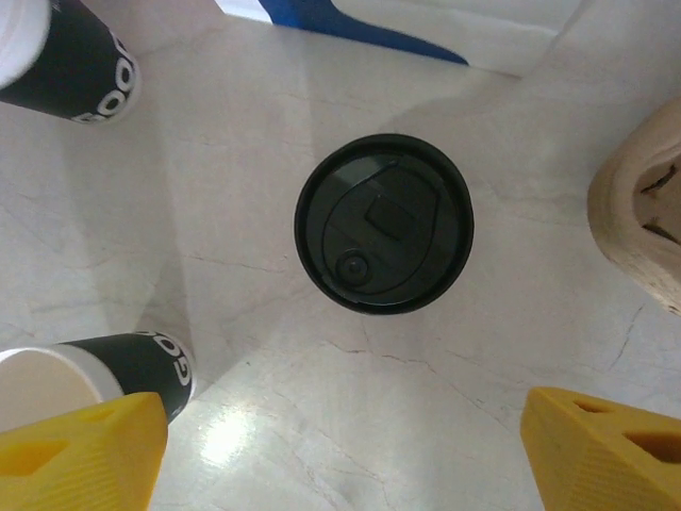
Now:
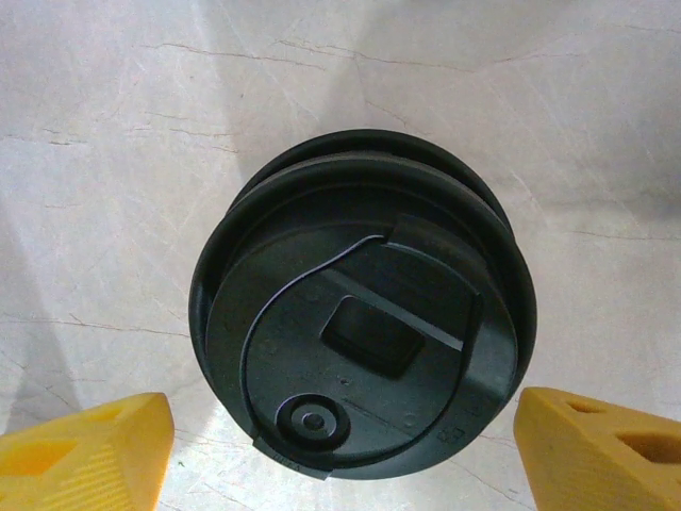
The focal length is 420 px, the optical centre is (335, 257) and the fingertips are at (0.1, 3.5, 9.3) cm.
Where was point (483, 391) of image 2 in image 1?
[441, 249]
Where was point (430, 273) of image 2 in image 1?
[417, 184]
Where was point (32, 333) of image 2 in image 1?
[166, 262]
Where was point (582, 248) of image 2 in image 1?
[525, 228]
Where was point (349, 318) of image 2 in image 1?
[378, 208]
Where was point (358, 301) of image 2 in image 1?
[383, 198]
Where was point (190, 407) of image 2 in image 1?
[261, 321]
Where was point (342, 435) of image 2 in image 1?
[368, 277]
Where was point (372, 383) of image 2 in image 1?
[387, 243]
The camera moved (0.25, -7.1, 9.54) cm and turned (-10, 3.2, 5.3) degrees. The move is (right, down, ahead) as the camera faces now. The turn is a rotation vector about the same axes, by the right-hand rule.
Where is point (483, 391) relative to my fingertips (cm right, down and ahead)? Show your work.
In image 1: (441, 249)
Lens distortion: small
With the camera's turn undone = (441, 249) rotated by (10, -3.2, -5.3) degrees = (414, 166)
Shift in y = 166 − 391 = -225 px
Pixels from centre = 166 − 257 = -91 px
Depth = (focal length × move down − pixels from centre × move ahead) / shift = (420 × (-7.1) − (-91) × 9.54) / (-225) = (-2982 − (-868.14)) / (-225) = -2113.86 / (-225) = 9.4 cm
Right of the camera = (x − centre x) × depth / focal length = (483 − 335) × 9.4 / 420 = 3.3 cm
Down from the camera = (y − centre y) × depth / focal length = (391 − 257) × 9.4 / 420 = 3.0 cm
From the fingertips = (right, down, depth) − fingertips = (3.3, 3.0, 9.4) − (0.1, 3.5, 9.3) = (3.2, -0.5, 0.1) cm
Between the fingers? maybe
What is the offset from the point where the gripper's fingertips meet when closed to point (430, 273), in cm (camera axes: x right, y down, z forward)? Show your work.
In image 1: (417, 184)
Lens distortion: small
With the camera's turn undone = (417, 184) rotated by (10, -3.2, -5.3) degrees = (385, 100)
Shift in y = 100 − 273 = -173 px
Pixels from centre = 100 − 257 = -157 px
Depth = (focal length × move down − pixels from centre × move ahead) / shift = (420 × (-7.1) − (-157) × 9.54) / (-173) = (-2982 − (-1497.78)) / (-173) = -1484.22 / (-173) = 8.6 cm
Right of the camera = (x − centre x) × depth / focal length = (430 − 335) × 8.6 / 420 = 1.9 cm
Down from the camera = (y − centre y) × depth / focal length = (273 − 257) × 8.6 / 420 = 0.3 cm
From the fingertips = (right, down, depth) − fingertips = (1.9, 0.3, 8.6) − (0.1, 3.5, 9.3) = (1.8, -3.2, -0.7) cm
Between the fingers? no
